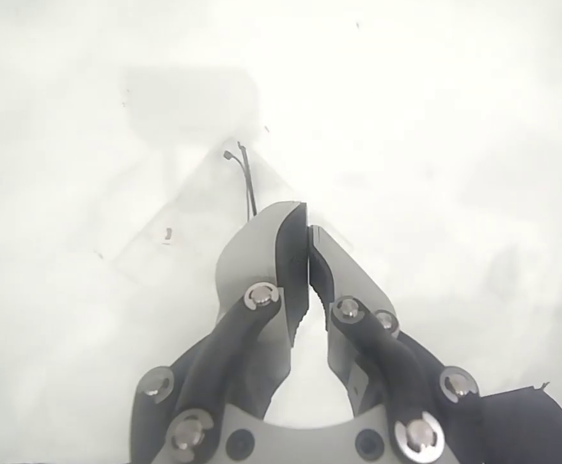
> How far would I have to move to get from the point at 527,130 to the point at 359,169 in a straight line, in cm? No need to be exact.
Best guess: 13 cm.
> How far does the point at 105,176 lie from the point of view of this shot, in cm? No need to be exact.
About 18 cm from the camera.
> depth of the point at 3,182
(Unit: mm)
It's 177 mm away.
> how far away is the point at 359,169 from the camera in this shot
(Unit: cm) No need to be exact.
That's 20 cm.
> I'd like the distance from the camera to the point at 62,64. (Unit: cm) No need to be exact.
Approximately 16 cm.
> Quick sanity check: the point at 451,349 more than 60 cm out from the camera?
No.
